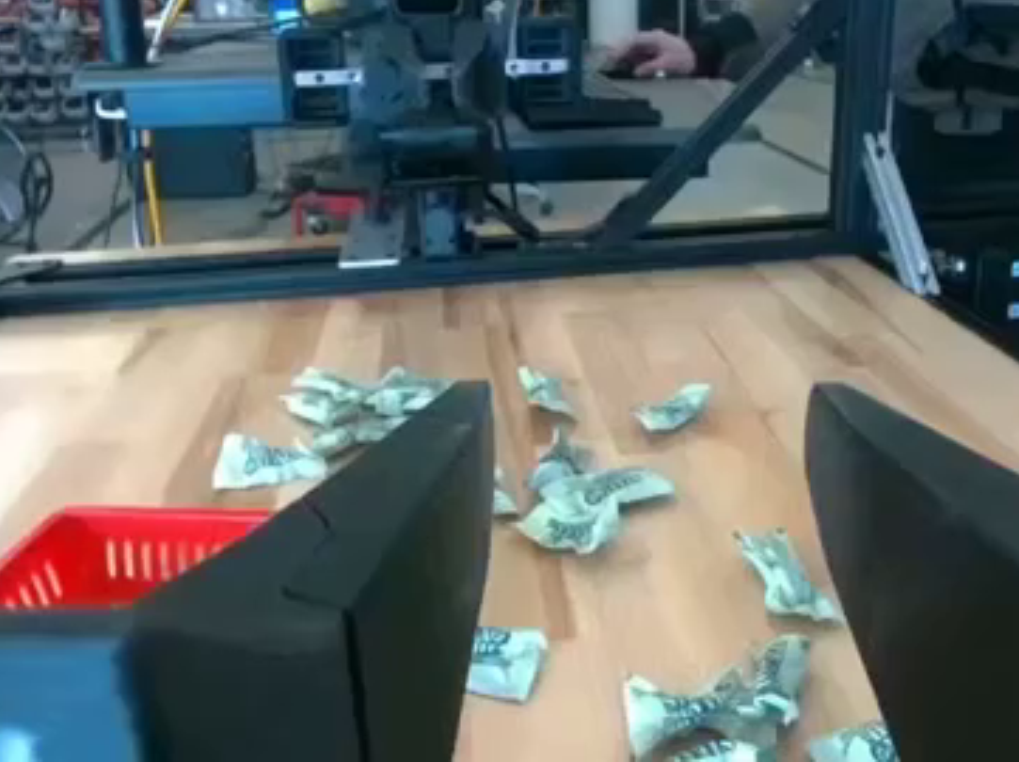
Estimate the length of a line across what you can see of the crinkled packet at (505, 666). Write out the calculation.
Real span: about 2.3 cm
Endpoints: (499, 698), (513, 629)
Span in pixels = sqrt((513 - 499)^2 + (698 - 629)^2) = 70 px
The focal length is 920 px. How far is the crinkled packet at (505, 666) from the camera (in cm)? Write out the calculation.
Distance = focal length * real span / span in pixels = 920 * 2.3 / 70 = 30.2 cm
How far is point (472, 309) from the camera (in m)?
0.534
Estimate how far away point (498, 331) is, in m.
0.507
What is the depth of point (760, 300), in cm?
54.4
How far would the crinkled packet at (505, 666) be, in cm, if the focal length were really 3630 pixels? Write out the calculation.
Distance = focal length * real span / span in pixels = 3630 * 2.3 / 70 = 119.3 cm
